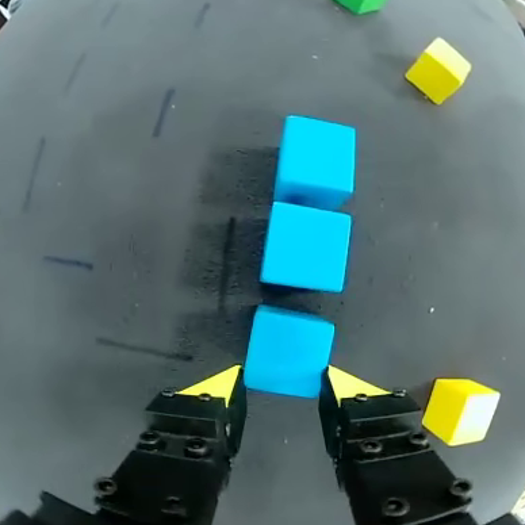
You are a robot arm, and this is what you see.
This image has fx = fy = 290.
Question: How wide is the end blue cube at (288, 351), so I know how far to open the claw?
Answer: 0.03 meters

Question: How far does the camera sit from the yellow cube at (459, 409)?
Answer: 0.11 meters

